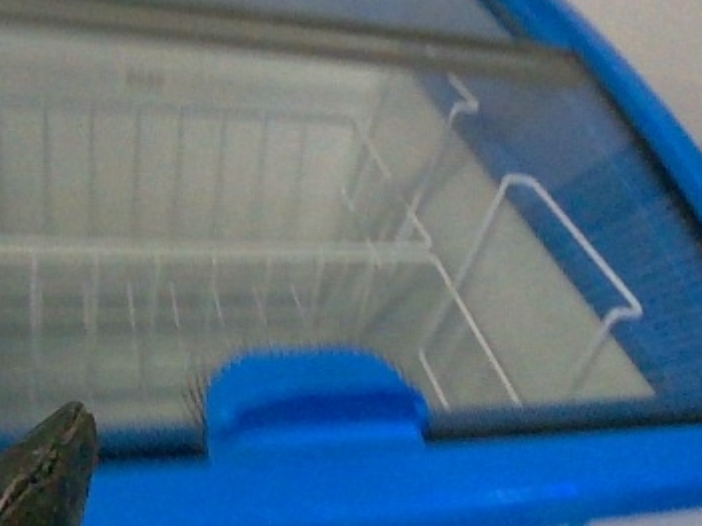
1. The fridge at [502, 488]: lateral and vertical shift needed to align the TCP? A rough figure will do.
Right by 49mm, then down by 139mm
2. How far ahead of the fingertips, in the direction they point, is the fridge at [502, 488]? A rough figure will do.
129mm
